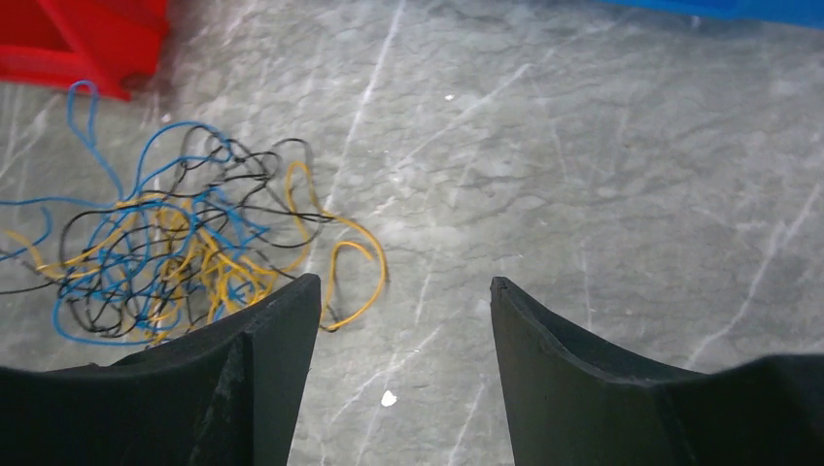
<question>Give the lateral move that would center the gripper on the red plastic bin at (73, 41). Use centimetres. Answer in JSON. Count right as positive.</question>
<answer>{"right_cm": -19.3}</answer>
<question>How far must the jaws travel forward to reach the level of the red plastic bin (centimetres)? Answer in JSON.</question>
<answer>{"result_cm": 15.4}</answer>
